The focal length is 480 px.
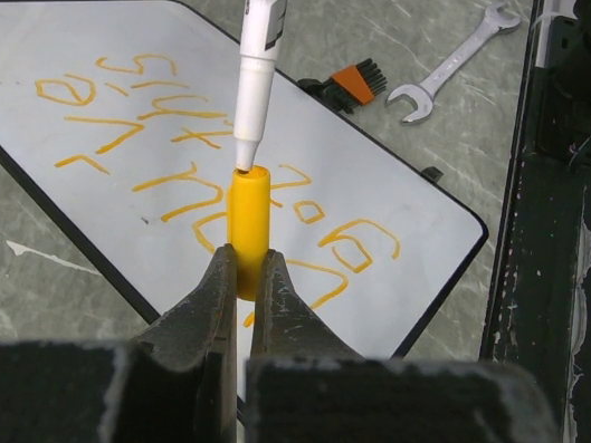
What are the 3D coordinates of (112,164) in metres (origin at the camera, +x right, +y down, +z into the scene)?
(-0.114, -0.035, 0.294)

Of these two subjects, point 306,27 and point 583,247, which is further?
point 306,27

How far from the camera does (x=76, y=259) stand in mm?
430

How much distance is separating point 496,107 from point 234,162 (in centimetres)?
32.6

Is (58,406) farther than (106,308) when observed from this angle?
No

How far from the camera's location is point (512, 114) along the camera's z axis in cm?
52.1

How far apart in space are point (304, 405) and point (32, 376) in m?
0.019

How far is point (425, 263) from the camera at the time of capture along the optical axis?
1.140 feet

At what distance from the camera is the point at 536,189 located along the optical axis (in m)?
0.483

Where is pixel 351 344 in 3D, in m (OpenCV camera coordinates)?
(0.030, 0.067, 0.267)

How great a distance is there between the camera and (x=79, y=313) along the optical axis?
0.412m

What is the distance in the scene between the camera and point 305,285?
0.284 meters

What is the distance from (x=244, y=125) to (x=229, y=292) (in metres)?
0.044

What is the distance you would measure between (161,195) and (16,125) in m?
0.099

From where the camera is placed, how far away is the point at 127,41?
0.414 m

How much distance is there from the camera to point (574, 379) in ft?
1.338

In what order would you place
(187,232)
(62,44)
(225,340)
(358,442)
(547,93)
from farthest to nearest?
(547,93) > (62,44) > (187,232) > (225,340) > (358,442)

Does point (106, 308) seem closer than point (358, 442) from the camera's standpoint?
No

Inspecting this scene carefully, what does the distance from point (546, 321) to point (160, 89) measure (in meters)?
0.382

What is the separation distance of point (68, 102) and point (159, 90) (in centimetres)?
7.5

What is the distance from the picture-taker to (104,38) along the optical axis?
15.82 inches

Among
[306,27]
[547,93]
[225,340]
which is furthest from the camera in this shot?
[306,27]

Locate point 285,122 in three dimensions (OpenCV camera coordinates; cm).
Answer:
(-0.9, -8.7, 41.8)
